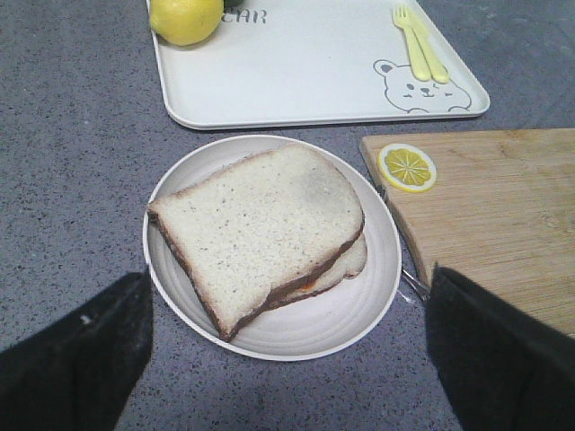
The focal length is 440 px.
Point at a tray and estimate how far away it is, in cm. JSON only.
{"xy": [294, 62], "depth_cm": 51.3}
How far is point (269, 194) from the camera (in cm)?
32.7
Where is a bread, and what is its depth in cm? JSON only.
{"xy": [258, 229], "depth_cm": 31.0}
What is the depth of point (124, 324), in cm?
8.8
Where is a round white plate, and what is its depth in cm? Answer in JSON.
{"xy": [316, 327], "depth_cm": 32.2}
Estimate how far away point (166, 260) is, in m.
0.32
